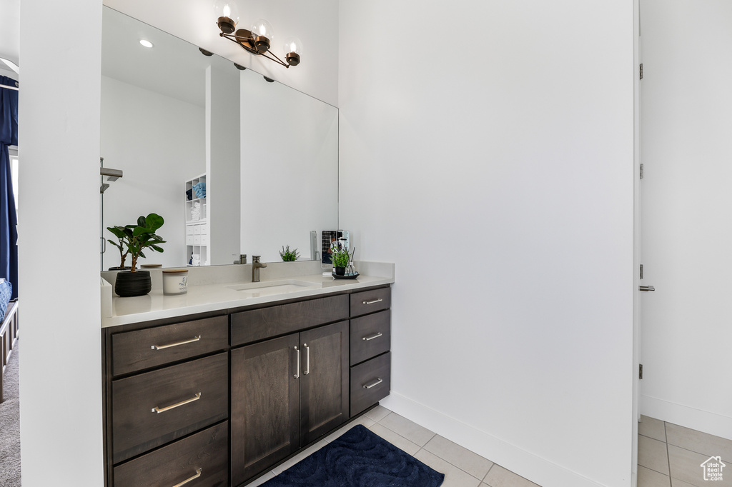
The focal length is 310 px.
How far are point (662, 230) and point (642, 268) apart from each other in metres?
0.27

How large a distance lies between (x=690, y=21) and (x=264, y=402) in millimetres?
3105

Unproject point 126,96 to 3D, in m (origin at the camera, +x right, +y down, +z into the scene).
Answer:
(-1.18, -0.72, 1.54)

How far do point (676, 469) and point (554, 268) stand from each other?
1.16 m

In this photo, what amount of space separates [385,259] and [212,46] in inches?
65.4

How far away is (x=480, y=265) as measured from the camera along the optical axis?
67.4 inches

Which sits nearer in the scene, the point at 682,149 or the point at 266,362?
the point at 266,362

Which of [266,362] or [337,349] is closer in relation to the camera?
[266,362]

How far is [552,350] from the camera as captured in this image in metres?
1.48

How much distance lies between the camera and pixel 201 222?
1.78m

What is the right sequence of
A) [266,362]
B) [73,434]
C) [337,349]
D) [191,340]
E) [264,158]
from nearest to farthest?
[73,434]
[191,340]
[266,362]
[337,349]
[264,158]

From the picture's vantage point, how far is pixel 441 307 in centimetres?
188

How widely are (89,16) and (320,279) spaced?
1.57 meters

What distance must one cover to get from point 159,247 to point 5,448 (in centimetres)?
131

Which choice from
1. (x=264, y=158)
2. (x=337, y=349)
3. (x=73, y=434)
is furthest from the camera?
(x=264, y=158)

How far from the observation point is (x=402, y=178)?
80.7 inches

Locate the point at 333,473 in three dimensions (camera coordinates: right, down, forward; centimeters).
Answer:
(-16, 111, 150)

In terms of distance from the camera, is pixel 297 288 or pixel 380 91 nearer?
pixel 297 288

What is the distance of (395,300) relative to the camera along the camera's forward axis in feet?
6.93

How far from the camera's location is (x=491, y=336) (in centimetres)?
167

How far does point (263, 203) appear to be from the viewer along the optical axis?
2.09 meters

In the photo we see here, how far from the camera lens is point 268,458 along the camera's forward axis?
56.7 inches

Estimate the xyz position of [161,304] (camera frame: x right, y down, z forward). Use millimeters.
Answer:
(-796, 238, 1214)
